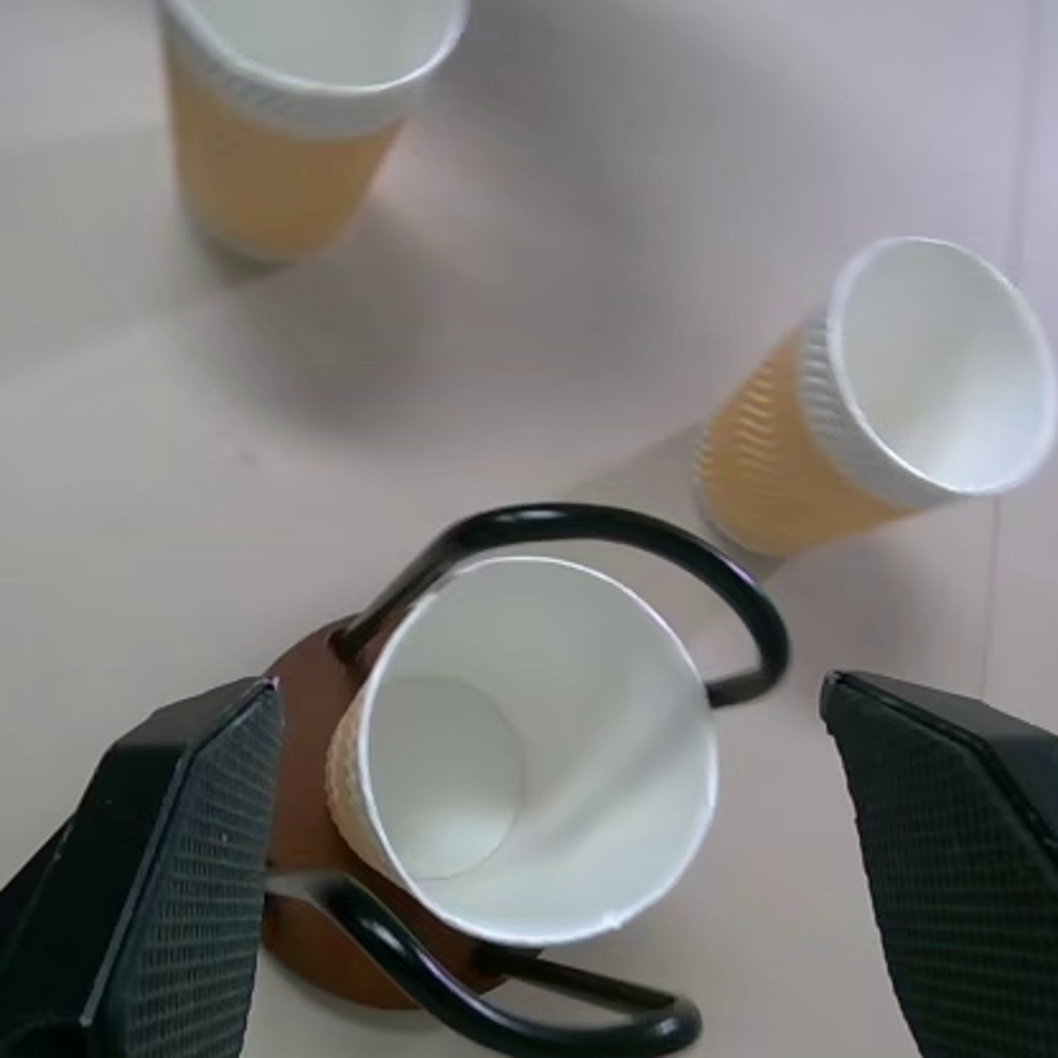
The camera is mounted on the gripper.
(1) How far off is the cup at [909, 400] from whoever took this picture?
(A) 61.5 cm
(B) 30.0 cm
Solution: B
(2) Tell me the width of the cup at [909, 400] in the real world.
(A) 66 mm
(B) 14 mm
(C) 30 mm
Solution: A
